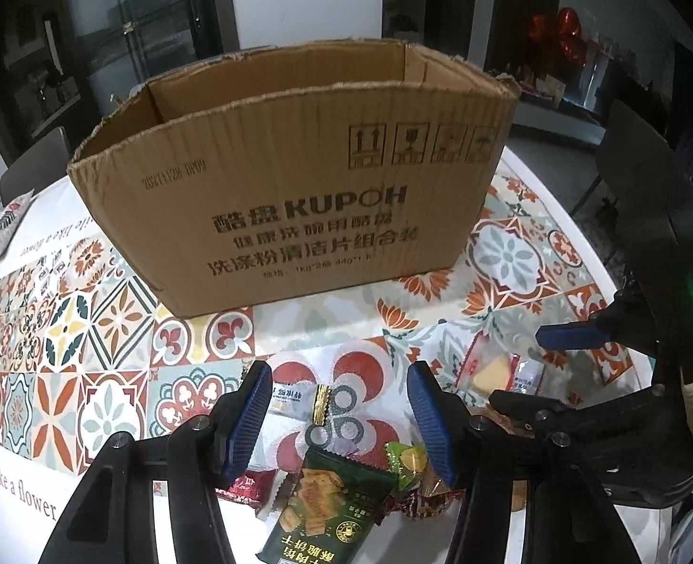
From where the picture was taken, the green sweet near (407, 459) is about 143 mm away.
In camera coordinates, the green cracker packet near (324, 507) has a depth of 122 mm.
The real-world distance between the green cracker packet near (324, 507) and the small gold-wrapped sweet near (320, 404) is approximately 65 mm.
From the lens, the open cardboard box near (296, 198) is about 139 mm away.
Along the camera's viewing axis, the dark red wrapper near (243, 485) is 128 mm out.
The white sachet near (289, 397) lies at roughly 168 mm from the camera.
The patterned tablecloth near (106, 350) is at a depth of 190 mm.
The small gold-wrapped sweet near (320, 404) has a depth from the camera of 170 mm.
